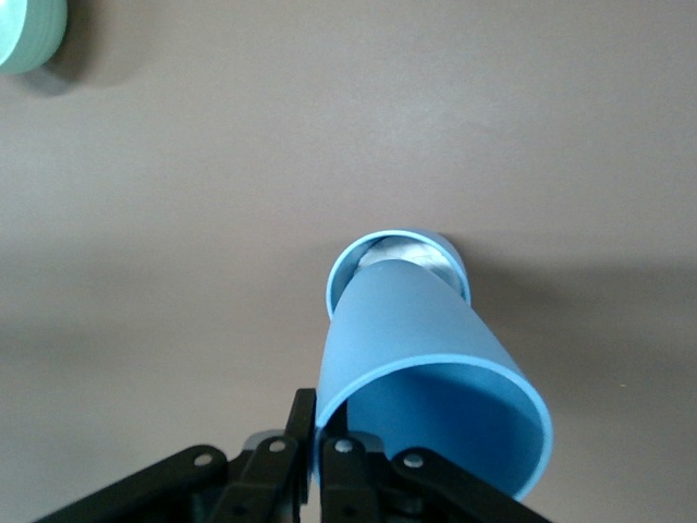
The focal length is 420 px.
Prompt: depth from camera for the blue cup at (x=425, y=349)
Response: Roughly 12.7 cm.

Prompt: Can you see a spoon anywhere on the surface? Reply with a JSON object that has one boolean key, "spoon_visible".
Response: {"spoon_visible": false}

Prompt: How far does point (x=109, y=451) lie from the point of view of this shot?
Response: I'd estimate 46.7 cm.

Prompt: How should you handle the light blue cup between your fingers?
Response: Grip its wall gently but firmly so that it neither slips nor bends.

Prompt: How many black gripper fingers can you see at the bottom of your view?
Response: Two fingers

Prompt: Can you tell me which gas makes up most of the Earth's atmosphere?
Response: Nitrogen makes up most of the Earth's atmosphere, at about 78 percent.

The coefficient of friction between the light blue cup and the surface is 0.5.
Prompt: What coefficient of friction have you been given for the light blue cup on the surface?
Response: The coefficient of friction is 0.5.

